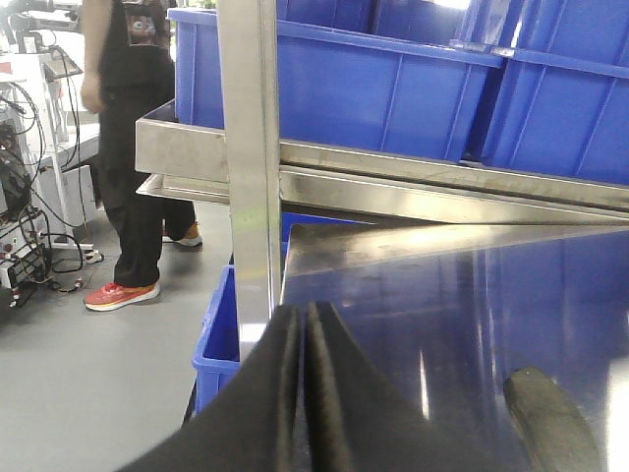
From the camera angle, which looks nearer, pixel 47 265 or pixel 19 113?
pixel 19 113

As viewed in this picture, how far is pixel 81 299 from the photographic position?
78.38 inches

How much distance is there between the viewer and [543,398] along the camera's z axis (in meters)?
0.326

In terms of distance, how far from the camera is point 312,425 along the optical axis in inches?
3.45

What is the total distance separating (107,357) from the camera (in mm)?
1649

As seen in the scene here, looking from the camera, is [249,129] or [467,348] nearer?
[467,348]

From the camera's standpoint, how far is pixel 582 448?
0.935 ft

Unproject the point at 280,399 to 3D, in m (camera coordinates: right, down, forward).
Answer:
(-0.003, 0.029, 0.077)

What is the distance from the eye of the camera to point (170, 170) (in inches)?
25.95

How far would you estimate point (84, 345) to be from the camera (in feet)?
5.601

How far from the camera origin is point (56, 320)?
185.1cm

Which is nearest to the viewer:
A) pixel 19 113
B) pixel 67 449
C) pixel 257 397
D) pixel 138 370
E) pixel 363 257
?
pixel 257 397

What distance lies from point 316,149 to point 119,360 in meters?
1.299

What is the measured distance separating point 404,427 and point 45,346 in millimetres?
1913

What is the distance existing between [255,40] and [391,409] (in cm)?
53.2

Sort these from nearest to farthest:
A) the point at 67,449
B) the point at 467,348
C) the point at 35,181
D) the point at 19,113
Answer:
the point at 467,348
the point at 67,449
the point at 19,113
the point at 35,181

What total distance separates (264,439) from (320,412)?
1.6cm

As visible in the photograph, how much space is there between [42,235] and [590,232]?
2039 millimetres

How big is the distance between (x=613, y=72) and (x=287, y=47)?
0.432 m

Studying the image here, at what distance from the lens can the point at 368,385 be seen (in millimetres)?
81

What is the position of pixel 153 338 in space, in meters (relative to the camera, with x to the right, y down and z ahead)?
(-0.531, 0.444, 1.750)

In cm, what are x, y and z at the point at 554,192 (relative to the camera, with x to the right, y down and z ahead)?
(34.9, -3.2, 67.2)

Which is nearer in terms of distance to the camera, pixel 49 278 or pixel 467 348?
pixel 467 348
